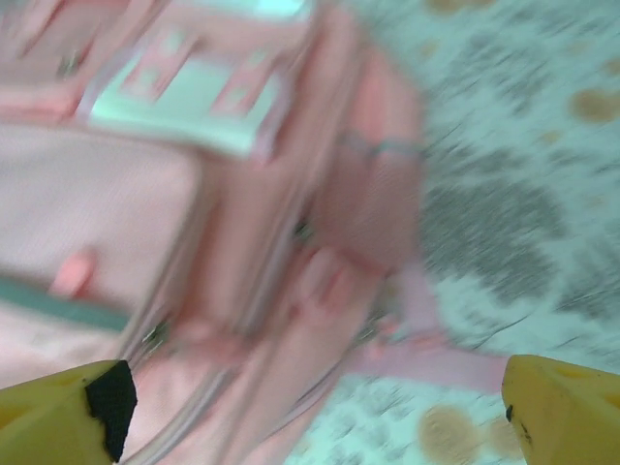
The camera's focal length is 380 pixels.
which nearer the backpack @ (194,222) or the loose pink strap @ (455,364): backpack
the spot at (405,222) observed depth (centimetres): 25.6
the spot at (283,355) or the spot at (403,52) farther away: spot at (403,52)
measured depth of the spot at (395,345) (centimetres): 27.3
depth at the spot at (205,128) (centimetres): 20.7
